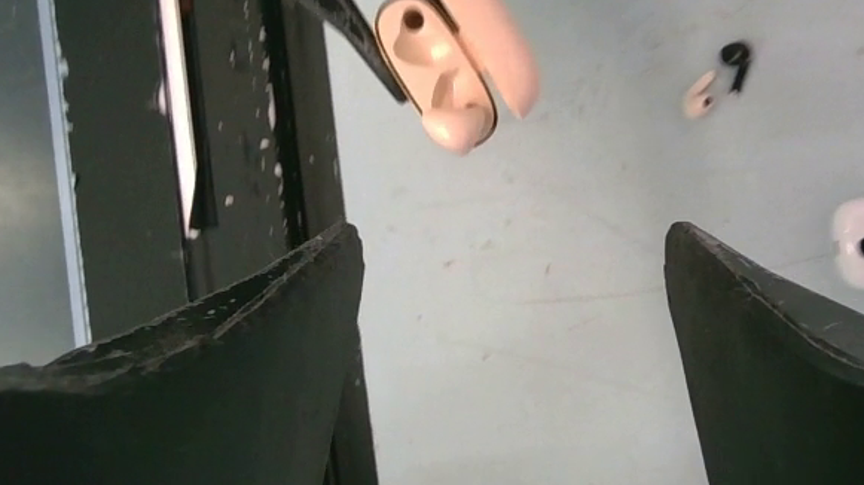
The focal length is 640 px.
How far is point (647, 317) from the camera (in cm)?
38.1
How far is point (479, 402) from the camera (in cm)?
37.7
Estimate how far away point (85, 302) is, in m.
0.368
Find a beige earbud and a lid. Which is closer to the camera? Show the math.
Beige earbud: pixel (699, 98), depth ≈ 37.8 cm
Lid: pixel (497, 49), depth ≈ 18.7 cm
Depths: 18.7 < 37.8
Closer: lid
